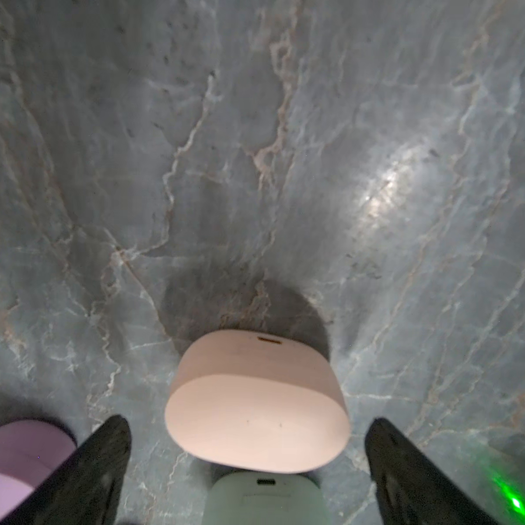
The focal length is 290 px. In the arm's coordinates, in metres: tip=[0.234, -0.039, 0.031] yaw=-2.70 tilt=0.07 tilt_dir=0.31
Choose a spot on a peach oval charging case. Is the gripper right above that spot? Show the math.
Peach oval charging case: pixel (254, 407)
Spot straight below the gripper: (246, 431)
Offset right in the image ≈ 0.003 m
Offset up in the image ≈ 0.013 m
Image right, in the arm's axes = (cos(yaw), sin(yaw)) = (cos(-2.70), sin(-2.70)) = (-0.904, -0.427)
Image up, in the arm's axes = (-sin(yaw), cos(yaw)) = (0.427, -0.904)
Move = offset right * image right + offset up * image up = 0.003 * (-0.904, -0.427) + 0.013 * (0.427, -0.904) = (0.003, -0.013) m
Target = tip + move = (0.234, -0.039) + (0.003, -0.013) = (0.237, -0.052) m
Distance to move = sqrt(0.003^2 + (-0.013)^2) = 0.013 m
Lined up (within 0.02 m)? 0.013 < 0.02, so yes
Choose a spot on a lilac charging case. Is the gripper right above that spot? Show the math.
Lilac charging case: pixel (6, 463)
Spot straight below the gripper: (246, 431)
Offset right in the image ≈ -0.091 m
Offset up in the image ≈ -0.026 m
Image right, in the arm's axes = (cos(yaw), sin(yaw)) = (cos(-2.70), sin(-2.70)) = (-0.904, -0.427)
Image up, in the arm's axes = (-sin(yaw), cos(yaw)) = (0.427, -0.904)
Move = offset right * image right + offset up * image up = -0.091 * (-0.904, -0.427) + (-0.026) * (0.427, -0.904) = (0.071, 0.062) m
Target = tip + move = (0.234, -0.039) + (0.071, 0.062) = (0.305, 0.023) m
Distance to move = sqrt(0.071^2 + 0.062^2) = 0.094 m
Lined up (within 0.02 m)? 0.094 >= 0.02, so no
